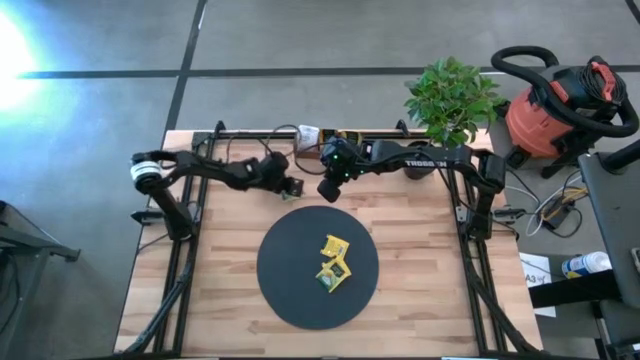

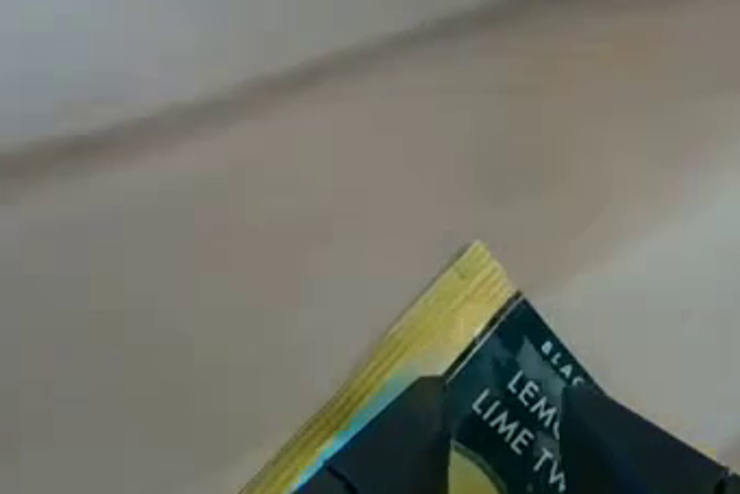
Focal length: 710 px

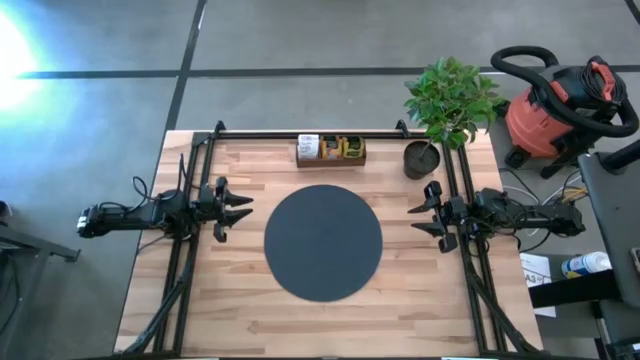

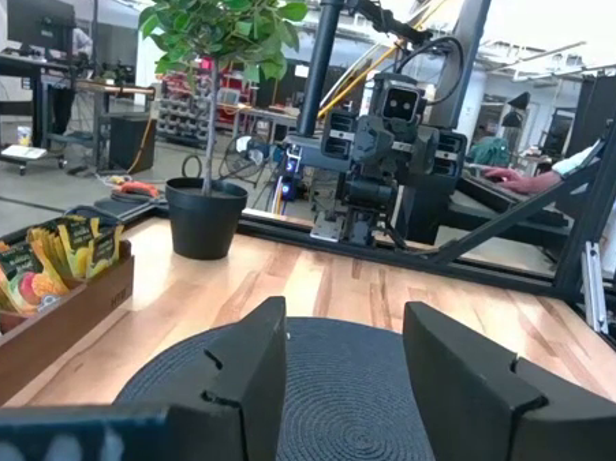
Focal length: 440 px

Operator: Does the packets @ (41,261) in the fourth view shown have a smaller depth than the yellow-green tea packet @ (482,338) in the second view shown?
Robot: no
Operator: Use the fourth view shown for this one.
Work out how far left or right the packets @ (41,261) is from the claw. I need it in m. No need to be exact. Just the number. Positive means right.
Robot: -0.24
